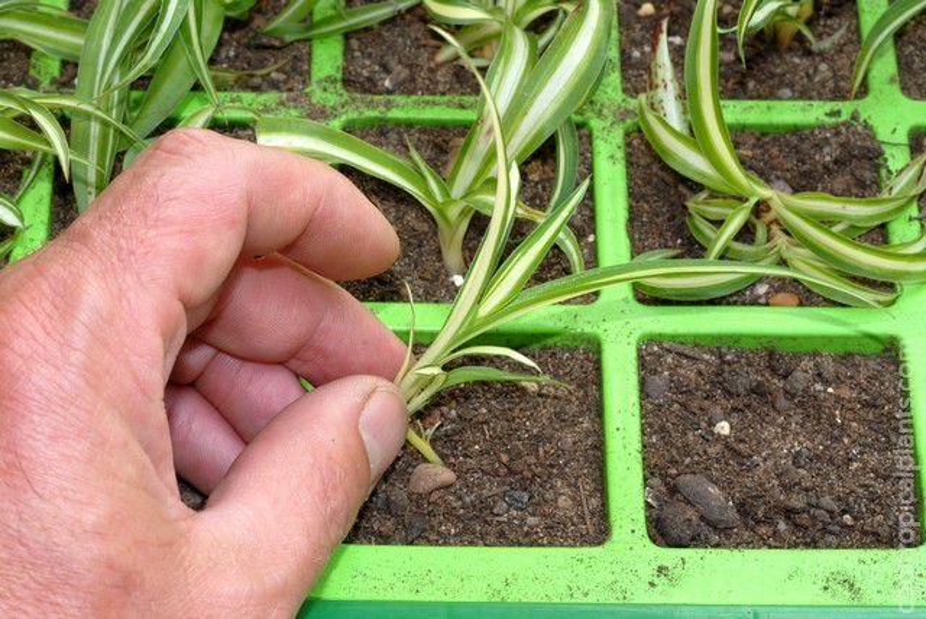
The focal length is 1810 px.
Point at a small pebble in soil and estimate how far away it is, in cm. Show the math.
Pixel: (708, 501)
Edge pixels: (680, 475), (737, 525)
Span in pixels = √((737 - 680)² + (525 - 475)²) = 76 px
True span ≈ 1.8 cm
Distance from the camera = focal length · true span / span in pixels = 1810 · 1.8 / 76 = 42.9 cm
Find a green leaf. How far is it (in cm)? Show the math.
Pixel: (625, 276)
Edge pixels: (472, 326), (825, 282)
Span in pixels = √((825 - 472)² + (326 - 282)²) = 356 px
True span ≈ 7.6 cm
Distance from the camera = focal length · true span / span in pixels = 1810 · 7.6 / 356 = 38.6 cm
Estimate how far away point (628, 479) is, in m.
0.424
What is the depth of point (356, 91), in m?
0.478
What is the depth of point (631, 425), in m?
0.429
